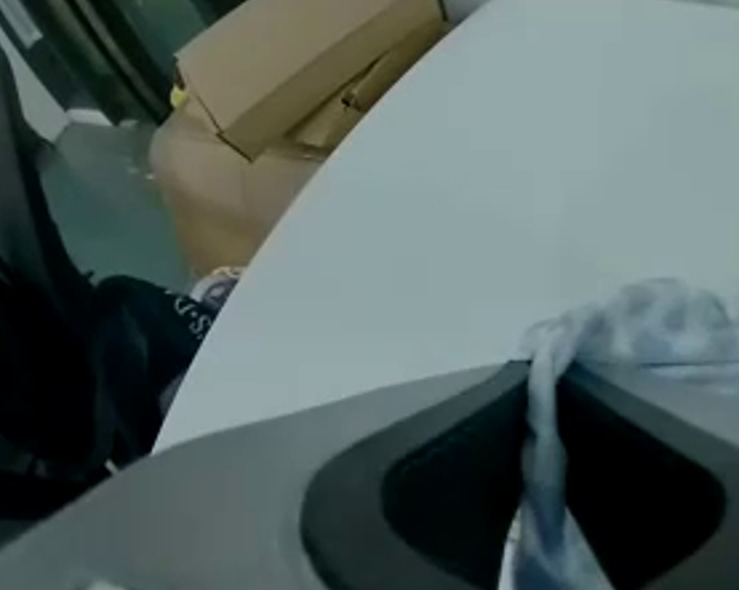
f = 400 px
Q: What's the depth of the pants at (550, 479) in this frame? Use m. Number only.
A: 0.106
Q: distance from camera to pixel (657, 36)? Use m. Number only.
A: 0.258
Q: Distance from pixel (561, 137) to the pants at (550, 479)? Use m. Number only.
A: 0.248
